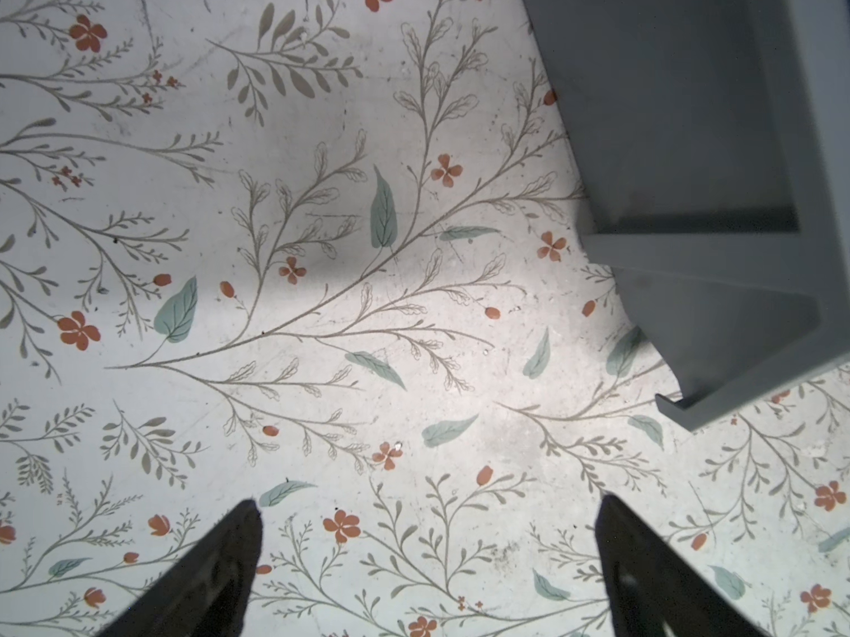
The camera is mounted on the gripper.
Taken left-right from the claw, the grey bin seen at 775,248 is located 3 in right.
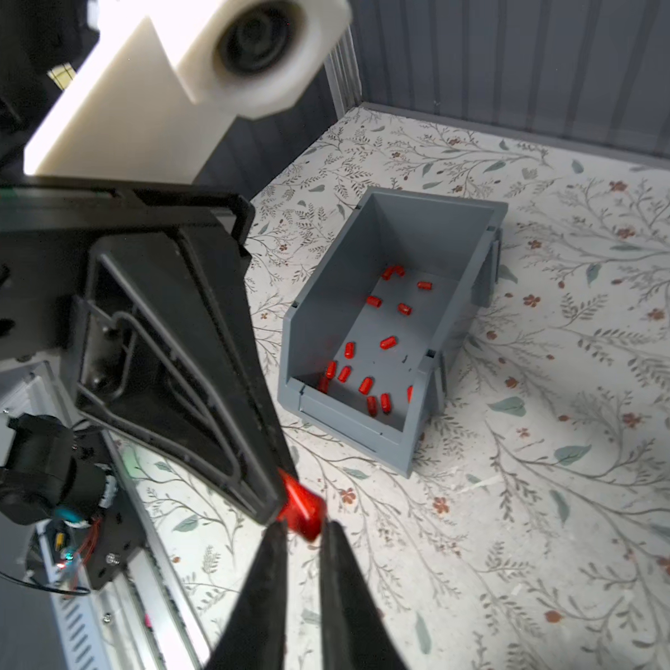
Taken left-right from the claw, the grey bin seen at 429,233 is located 5 in right.
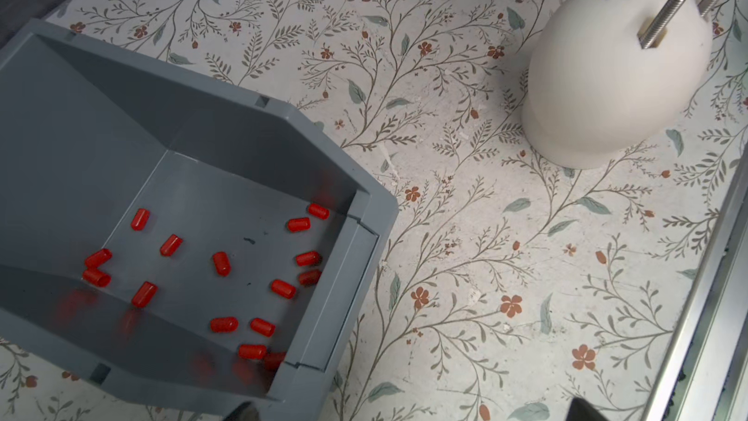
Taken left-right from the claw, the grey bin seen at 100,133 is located 9 in left.
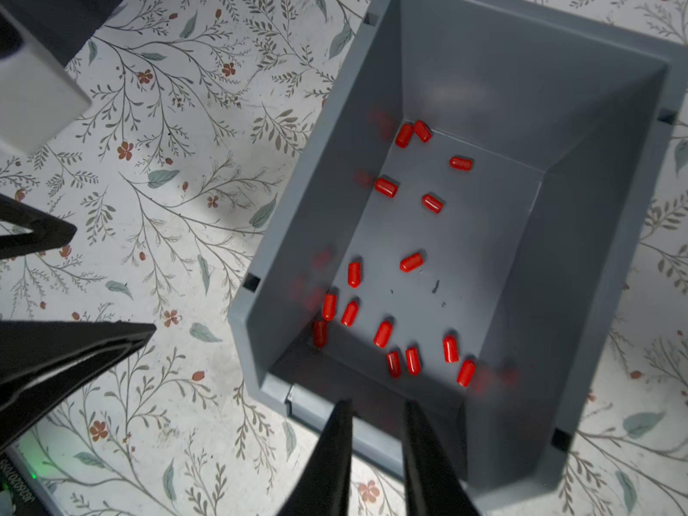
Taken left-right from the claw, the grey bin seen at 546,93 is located 4 in right.
